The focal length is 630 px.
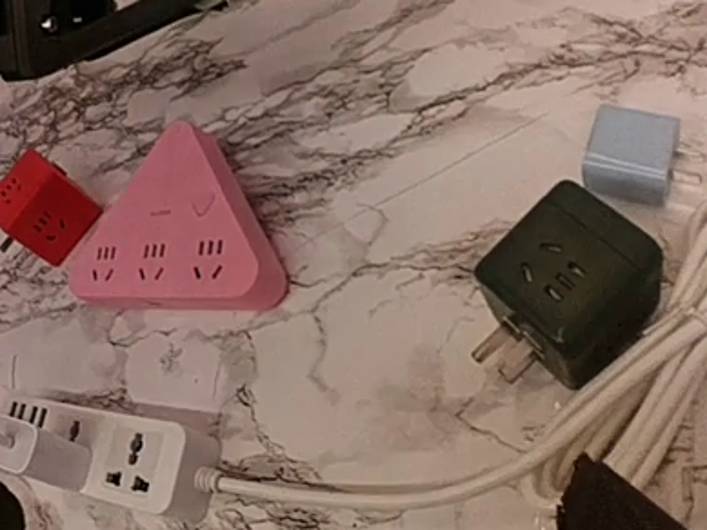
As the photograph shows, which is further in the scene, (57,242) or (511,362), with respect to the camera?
(57,242)

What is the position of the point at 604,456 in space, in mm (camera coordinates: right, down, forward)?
(100, 76, 228)

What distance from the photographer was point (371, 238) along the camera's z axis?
343mm

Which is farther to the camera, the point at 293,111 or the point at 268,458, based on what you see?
the point at 293,111

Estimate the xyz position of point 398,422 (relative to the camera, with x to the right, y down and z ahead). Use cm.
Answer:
(2.2, 7.3, 28.8)

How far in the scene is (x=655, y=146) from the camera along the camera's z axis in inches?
10.54

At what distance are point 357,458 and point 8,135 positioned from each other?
0.53m

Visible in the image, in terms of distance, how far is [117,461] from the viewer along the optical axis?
0.30 metres

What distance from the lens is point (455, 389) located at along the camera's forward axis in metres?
0.28

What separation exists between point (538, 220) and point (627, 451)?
0.312 feet

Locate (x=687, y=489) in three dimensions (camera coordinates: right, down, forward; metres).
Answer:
(0.125, 0.084, 0.203)

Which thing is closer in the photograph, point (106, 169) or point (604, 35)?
point (604, 35)

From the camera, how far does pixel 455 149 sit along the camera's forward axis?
34.8 cm

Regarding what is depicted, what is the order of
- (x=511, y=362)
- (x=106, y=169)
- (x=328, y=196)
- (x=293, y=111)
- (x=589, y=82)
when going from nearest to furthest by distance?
(x=511, y=362)
(x=589, y=82)
(x=328, y=196)
(x=293, y=111)
(x=106, y=169)

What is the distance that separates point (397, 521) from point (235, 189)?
208mm

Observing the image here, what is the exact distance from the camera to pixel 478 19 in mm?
388

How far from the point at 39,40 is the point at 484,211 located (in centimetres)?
22.7

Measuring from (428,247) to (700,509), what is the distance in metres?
0.18

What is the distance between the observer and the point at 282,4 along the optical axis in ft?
1.59

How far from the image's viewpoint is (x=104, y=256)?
374 mm

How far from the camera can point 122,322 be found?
1.275 feet

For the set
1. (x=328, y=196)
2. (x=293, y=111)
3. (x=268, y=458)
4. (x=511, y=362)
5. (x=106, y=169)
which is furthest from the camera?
(x=106, y=169)

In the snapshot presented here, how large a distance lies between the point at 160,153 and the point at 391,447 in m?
0.23
